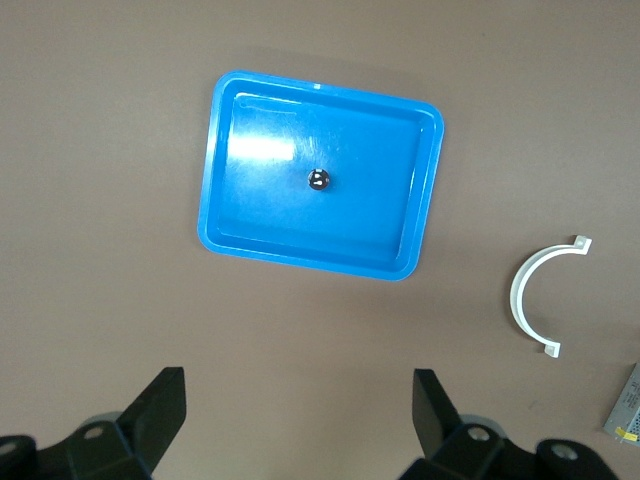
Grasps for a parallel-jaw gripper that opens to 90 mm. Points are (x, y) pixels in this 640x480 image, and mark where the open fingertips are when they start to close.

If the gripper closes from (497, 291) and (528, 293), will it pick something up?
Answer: Yes

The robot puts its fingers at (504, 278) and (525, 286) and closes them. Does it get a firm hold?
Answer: Yes

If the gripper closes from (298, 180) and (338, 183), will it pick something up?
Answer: Yes

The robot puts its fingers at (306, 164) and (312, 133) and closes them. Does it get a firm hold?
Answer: No

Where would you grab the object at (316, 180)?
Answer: [[306, 167], [329, 192]]

